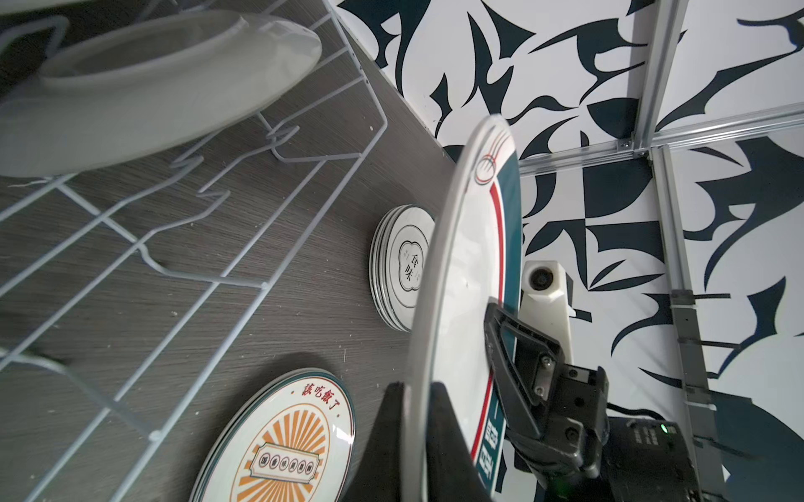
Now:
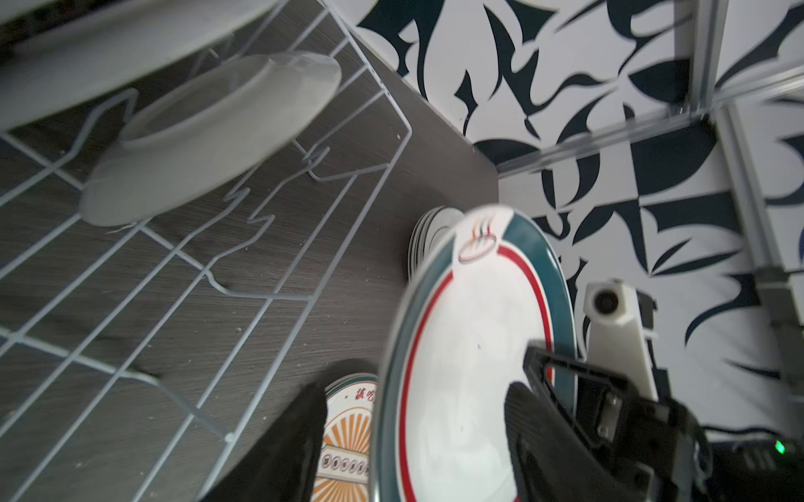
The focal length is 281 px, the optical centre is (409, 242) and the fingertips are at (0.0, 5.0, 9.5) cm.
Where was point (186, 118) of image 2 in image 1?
[131, 65]
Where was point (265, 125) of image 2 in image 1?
[228, 89]
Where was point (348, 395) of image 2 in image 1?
[295, 390]
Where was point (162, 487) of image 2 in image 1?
[59, 491]
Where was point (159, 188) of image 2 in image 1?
[88, 139]
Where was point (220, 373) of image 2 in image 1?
[148, 362]
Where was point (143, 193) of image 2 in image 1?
[66, 141]
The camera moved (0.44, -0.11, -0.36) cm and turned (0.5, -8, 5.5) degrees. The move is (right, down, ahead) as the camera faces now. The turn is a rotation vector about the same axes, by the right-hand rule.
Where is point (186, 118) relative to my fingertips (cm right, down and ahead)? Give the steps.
Match in image 1: (131, 65)
Lens distortion: small
Without the rotation = (131, 65) rotated by (-0.5, 8, -5.5) degrees = (188, 111)
Parallax in y = 111 − 118 = -7 px, too small to triangulate
Depth ≈ 15.0 cm
Right of the camera ≈ -12.0 cm
Down from the camera ≈ -6.2 cm
Offset = (right, down, depth) − fingertips = (-12.0, -6.2, 15.0) − (0.0, 5.0, 9.5) = (-12.0, -11.2, 5.5) cm
Between the fingers? no
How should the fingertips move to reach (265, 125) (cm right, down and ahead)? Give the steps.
Match in image 1: (228, 89)
Lens distortion: small
Without the rotation = (228, 89) rotated by (-0.5, 8, -5.5) degrees = (268, 119)
Parallax in y = 119 − 125 = -6 px, too small to triangulate
Depth ≈ 14.5 cm
Right of the camera ≈ -7.5 cm
Down from the camera ≈ -5.6 cm
Offset = (right, down, depth) − fingertips = (-7.5, -5.6, 14.5) − (0.0, 5.0, 9.5) = (-7.5, -10.6, 5.0) cm
Between the fingers? no
